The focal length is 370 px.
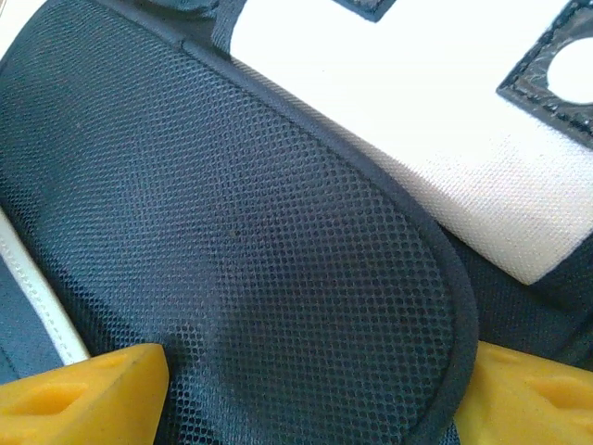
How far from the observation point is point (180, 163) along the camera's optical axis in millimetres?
111

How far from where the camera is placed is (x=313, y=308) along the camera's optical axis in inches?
3.44

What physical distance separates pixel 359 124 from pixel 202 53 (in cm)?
5.8

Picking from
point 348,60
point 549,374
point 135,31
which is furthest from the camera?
point 135,31

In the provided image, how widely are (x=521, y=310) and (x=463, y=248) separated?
1.9 centimetres

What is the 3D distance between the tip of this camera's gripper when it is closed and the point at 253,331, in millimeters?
15

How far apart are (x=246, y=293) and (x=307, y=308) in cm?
1.8

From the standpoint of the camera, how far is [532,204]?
79mm

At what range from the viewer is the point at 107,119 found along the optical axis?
0.130 metres

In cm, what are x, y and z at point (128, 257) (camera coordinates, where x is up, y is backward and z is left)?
(-1.0, -11.6, 5.3)

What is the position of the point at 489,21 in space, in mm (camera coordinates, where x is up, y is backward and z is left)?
(47, -83, -44)

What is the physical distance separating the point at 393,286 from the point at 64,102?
0.476ft

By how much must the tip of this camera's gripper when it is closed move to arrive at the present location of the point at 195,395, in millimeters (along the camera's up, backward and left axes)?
(-11, -4, 29)

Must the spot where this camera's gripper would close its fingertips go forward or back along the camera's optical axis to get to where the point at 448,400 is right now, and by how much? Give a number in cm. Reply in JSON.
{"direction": "back", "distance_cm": 1.9}

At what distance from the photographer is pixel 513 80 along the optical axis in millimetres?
80

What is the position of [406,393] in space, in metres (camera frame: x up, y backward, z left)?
(-0.035, -0.077, -0.023)

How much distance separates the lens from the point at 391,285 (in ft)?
0.265

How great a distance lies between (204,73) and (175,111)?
1.5cm

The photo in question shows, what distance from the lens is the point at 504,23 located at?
0.082 meters

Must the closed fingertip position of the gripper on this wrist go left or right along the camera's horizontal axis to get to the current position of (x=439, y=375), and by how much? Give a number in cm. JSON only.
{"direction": "right", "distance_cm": 2.7}

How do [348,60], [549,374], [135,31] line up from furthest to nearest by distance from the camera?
[135,31] → [348,60] → [549,374]

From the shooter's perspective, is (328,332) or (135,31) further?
(135,31)

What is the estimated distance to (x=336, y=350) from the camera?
8.4 cm

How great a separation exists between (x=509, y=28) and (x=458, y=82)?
0.015m

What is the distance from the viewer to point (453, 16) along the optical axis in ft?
0.283
